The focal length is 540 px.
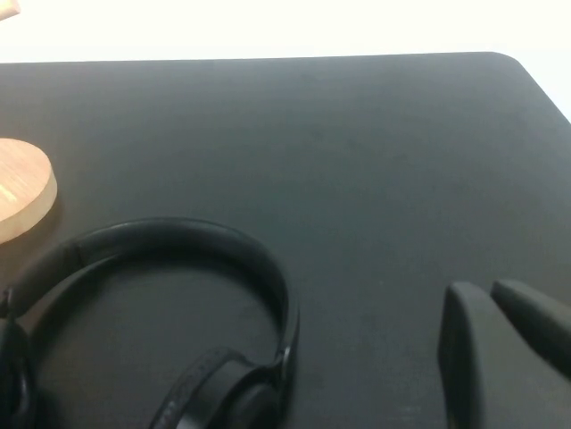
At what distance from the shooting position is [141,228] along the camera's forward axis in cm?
37.5

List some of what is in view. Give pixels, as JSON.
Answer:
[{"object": "headphones", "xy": [179, 234]}]

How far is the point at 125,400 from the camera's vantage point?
296mm

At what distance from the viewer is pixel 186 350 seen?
0.324 meters

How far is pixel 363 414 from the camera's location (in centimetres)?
29.1

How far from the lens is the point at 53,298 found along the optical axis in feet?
1.154

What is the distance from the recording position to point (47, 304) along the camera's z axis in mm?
347
